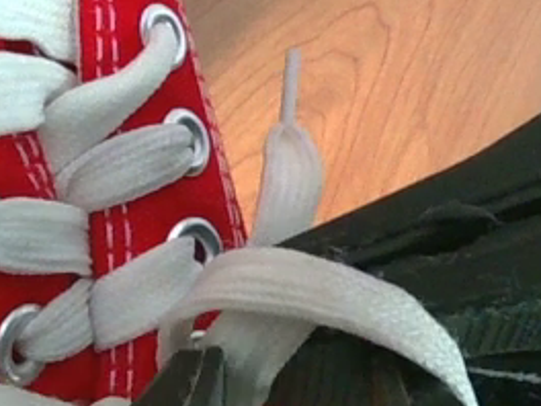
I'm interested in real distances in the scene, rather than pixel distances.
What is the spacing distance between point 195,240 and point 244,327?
0.96 inches

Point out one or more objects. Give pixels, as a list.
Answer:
- lace strand (244,384)

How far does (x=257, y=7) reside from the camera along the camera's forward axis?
21.4 centimetres

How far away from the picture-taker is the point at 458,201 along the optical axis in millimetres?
99

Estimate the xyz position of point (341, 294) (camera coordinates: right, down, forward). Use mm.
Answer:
(8, 10, 87)

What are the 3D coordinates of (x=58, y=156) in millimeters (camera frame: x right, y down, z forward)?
(-27, -6, 104)

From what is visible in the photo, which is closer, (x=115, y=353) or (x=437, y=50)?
(x=115, y=353)

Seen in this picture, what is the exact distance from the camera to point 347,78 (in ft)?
0.832

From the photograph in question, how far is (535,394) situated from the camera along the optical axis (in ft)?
0.373

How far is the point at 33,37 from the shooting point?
0.098m

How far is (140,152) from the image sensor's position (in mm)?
108

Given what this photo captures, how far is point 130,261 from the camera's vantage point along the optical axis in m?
0.108

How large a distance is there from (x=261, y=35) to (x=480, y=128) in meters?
0.165

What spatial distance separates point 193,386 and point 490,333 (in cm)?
3.3

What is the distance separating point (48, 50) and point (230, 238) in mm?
38

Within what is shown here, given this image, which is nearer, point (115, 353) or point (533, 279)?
point (533, 279)

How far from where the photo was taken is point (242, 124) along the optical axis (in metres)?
0.208

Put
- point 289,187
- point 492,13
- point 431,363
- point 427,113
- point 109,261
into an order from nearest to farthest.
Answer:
point 431,363 → point 109,261 → point 289,187 → point 427,113 → point 492,13
